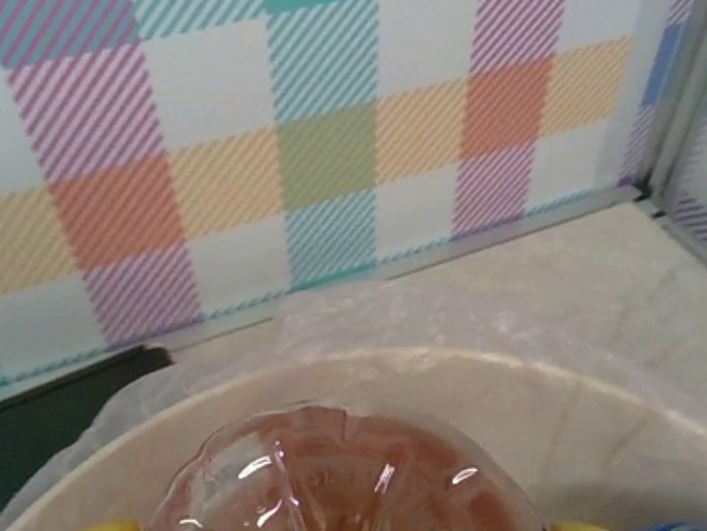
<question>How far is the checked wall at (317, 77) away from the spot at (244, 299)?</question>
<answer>It comes to 22.1 centimetres.</answer>
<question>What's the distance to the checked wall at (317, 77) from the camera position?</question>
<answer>55.1 centimetres or so.</answer>
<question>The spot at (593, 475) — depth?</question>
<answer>Depth: 24.3 centimetres.</answer>
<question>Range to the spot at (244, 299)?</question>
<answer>That's 66.4 centimetres.</answer>
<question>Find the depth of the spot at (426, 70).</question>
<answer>Roughly 59.1 centimetres from the viewpoint.</answer>
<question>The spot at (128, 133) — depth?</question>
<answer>I'd say 51.1 centimetres.</answer>
